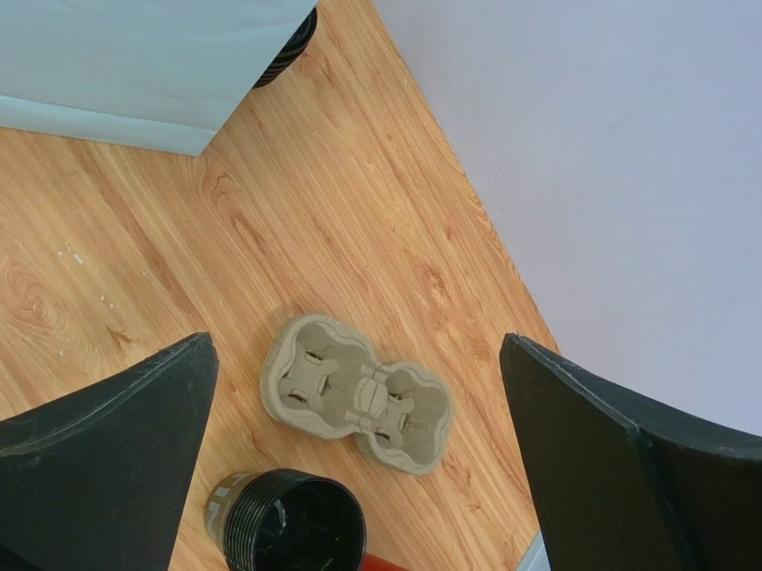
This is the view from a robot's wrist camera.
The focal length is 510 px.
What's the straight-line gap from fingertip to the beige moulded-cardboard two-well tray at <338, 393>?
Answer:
36.5 cm.
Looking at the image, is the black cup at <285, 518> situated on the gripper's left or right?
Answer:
Left.
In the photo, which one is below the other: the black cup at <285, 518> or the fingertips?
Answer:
The black cup at <285, 518>.
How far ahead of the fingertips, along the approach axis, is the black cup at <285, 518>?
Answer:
3.9 cm.
